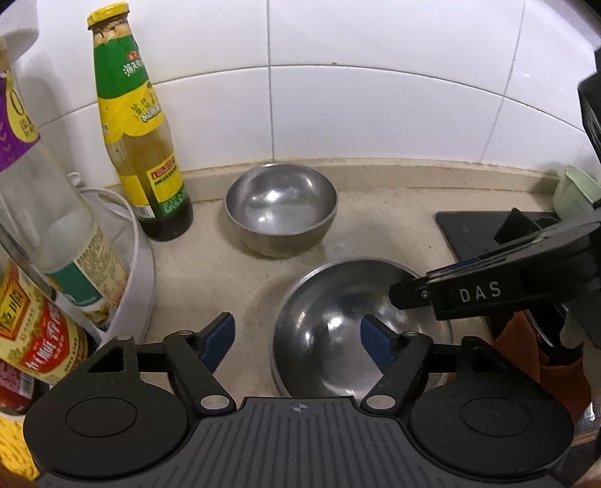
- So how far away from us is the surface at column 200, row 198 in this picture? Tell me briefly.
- Maybe 14.0 in.
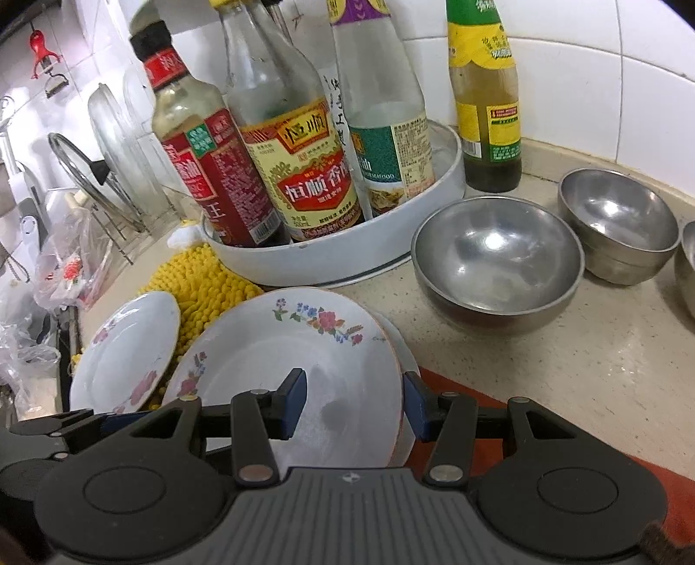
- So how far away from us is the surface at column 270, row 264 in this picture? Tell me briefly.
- Maybe 10.2 in.
